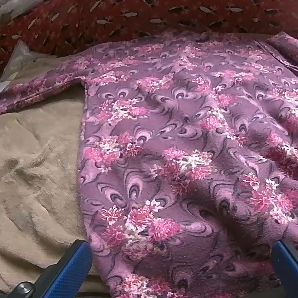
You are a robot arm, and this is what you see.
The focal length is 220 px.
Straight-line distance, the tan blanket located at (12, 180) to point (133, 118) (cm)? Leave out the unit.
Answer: 17.6
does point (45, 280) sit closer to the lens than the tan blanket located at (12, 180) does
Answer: yes
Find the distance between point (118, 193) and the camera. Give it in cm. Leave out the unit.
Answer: 20.5
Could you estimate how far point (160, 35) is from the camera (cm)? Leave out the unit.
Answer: 46.0
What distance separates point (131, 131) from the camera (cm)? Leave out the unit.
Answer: 25.0
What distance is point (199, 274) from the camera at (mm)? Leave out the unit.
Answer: 159
